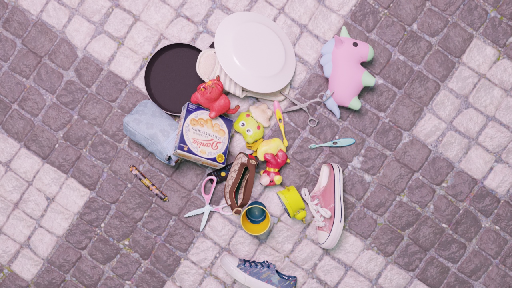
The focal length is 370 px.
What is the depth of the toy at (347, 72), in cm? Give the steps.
Opposite edges: (344, 26), (349, 108)
Real size across the line of sight ≈ 22.6 cm
Size in pixels = √((349 − 344)² + (108 − 26)²) = 82 px
Distance = focal length × real size / size in pixels = 370 × 22.6 / 82 = 102.0 cm
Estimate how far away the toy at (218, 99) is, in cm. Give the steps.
Opposite edges: (210, 80), (232, 114)
Real size across the line of sight ≈ 10.9 cm
Size in pixels = √((232 − 210)² + (114 − 80)²) = 40 px
Distance = focal length × real size / size in pixels = 370 × 10.9 / 40 = 100.8 cm
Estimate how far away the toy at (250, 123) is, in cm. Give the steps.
Opposite edges: (237, 132), (267, 104)
Real size across the line of sight ≈ 11.5 cm
Size in pixels = √((267 − 237)² + (132 − 104)²) = 41 px
Distance = focal length × real size / size in pixels = 370 × 11.5 / 41 = 103.8 cm
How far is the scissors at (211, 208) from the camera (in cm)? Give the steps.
Opposite edges: (213, 176), (200, 231)
Real size across the line of sight ≈ 16.5 cm
Size in pixels = √((213 − 200)² + (231 − 176)²) = 57 px
Distance = focal length × real size / size in pixels = 370 × 16.5 / 57 = 107.1 cm
